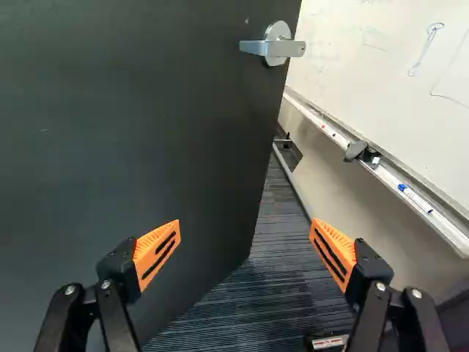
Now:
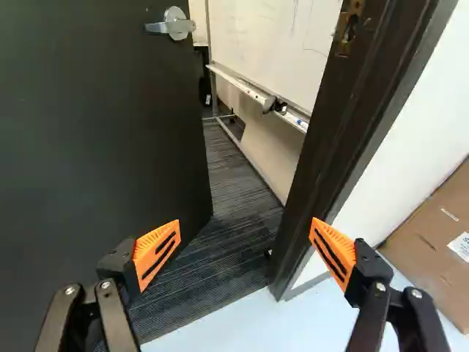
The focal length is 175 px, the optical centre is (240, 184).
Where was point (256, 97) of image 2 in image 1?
[333, 136]
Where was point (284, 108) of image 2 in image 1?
[376, 159]
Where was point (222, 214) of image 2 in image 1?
[258, 259]
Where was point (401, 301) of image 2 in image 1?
on the gripper
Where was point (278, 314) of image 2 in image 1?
out of view
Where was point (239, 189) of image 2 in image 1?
[283, 231]
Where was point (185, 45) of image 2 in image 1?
[276, 73]
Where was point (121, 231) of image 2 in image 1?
hidden
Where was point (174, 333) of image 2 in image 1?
out of view
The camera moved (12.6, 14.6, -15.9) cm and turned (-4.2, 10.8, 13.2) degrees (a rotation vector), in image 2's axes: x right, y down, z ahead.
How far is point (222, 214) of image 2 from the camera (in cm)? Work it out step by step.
Match in image 1: (258, 259)
Lens distortion: small
Without the rotation = (258, 259) rotated by (4.2, -10.8, -13.2) degrees = (240, 242)
Disparity in y = 242 - 214 = 28 px
Pixels from centre = 242 - 184 = 58 px
Depth = (focal length * move down - pixels from centre * move ahead) / disparity = (175 * 14.6 - 58 * (-15.9)) / 28 = (2555 - (-922.2)) / 28 = 3477.2 / 28 = 124.2 cm
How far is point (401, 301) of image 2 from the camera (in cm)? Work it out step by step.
Match in image 1: it moves with the camera, so can't triangulate
Depth by eye: about 10.0 cm
